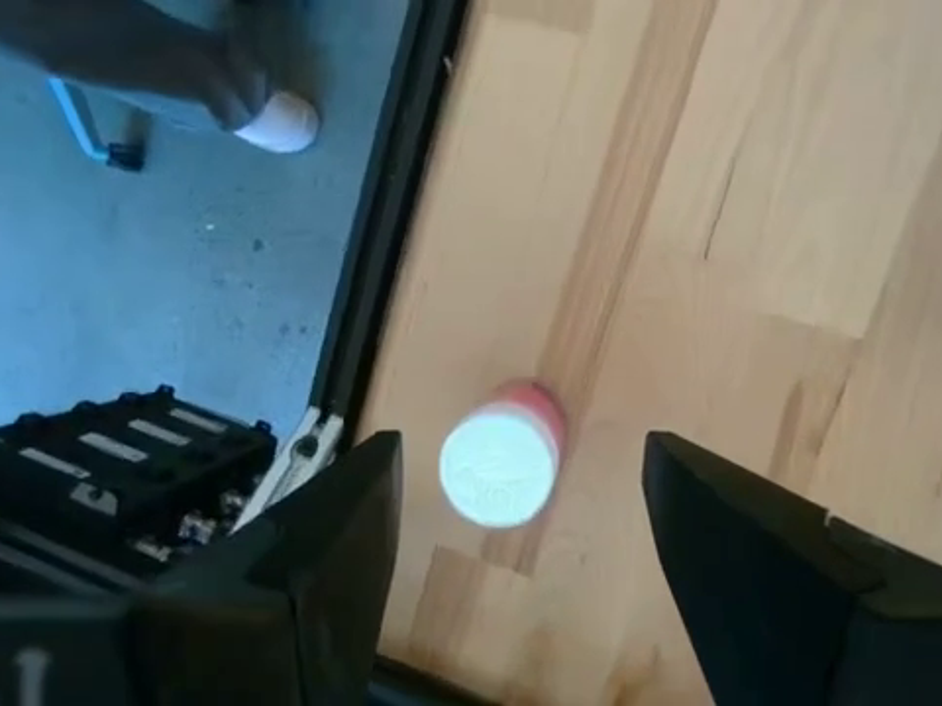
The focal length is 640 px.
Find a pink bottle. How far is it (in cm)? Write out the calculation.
Position in the image: (499, 469)
Edges: (473, 413), (544, 507)
Apparent size = √((544 − 473)² + (507 − 413)²) = 118 px
Real size ≈ 3.9 cm
Depth = focal length × real size / apparent size = 640 × 3.9 / 118 = 21.2 cm
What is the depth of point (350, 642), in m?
0.073
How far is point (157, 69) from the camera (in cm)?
96.2
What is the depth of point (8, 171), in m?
1.295
